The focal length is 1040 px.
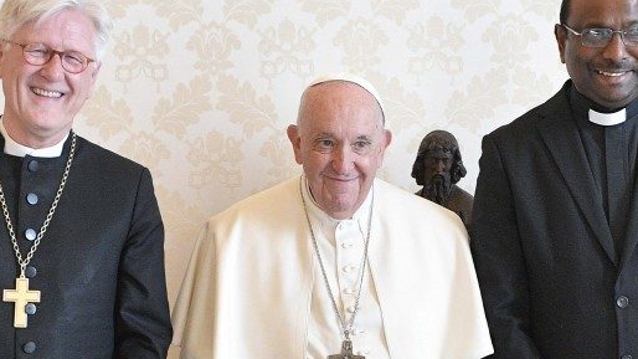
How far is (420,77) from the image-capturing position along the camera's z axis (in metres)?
3.53

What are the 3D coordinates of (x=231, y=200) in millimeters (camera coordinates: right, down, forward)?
(-301, 73, 3565)

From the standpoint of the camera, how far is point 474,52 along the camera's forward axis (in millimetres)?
3527

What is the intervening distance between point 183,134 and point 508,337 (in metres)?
1.39

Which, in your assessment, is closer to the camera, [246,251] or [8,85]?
[8,85]

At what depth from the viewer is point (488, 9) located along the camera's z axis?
352cm

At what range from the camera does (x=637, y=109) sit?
274 cm

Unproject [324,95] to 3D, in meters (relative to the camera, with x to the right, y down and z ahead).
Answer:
(0.01, -0.22, 2.73)

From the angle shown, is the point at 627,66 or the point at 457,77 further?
the point at 457,77

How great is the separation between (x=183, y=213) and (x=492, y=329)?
4.11ft

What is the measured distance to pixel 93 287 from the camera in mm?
2500

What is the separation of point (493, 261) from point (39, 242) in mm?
1185

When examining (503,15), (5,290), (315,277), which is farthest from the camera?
(503,15)

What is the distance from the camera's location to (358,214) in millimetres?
2895

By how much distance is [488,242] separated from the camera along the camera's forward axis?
2802 mm

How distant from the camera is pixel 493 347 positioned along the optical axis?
280 cm

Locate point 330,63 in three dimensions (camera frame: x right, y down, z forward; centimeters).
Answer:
(4, -39, 353)

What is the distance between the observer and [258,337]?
2836 millimetres

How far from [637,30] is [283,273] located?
113 centimetres

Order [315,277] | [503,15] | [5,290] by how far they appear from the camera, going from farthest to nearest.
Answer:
[503,15], [315,277], [5,290]

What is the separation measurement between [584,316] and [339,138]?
2.54 feet

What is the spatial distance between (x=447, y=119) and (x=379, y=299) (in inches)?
36.9

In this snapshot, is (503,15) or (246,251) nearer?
(246,251)
